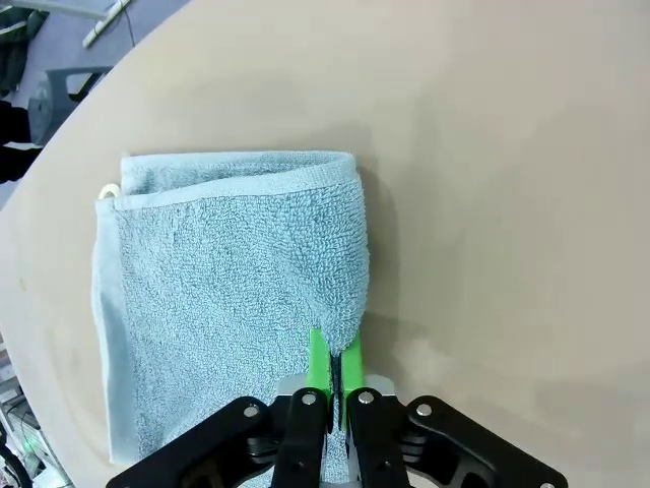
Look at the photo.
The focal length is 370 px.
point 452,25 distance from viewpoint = 119 millimetres
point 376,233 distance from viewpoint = 152 millimetres
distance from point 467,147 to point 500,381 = 99 millimetres
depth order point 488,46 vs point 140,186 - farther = point 140,186
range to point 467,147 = 129 millimetres
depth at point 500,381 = 142 millimetres
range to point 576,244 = 119 millimetres
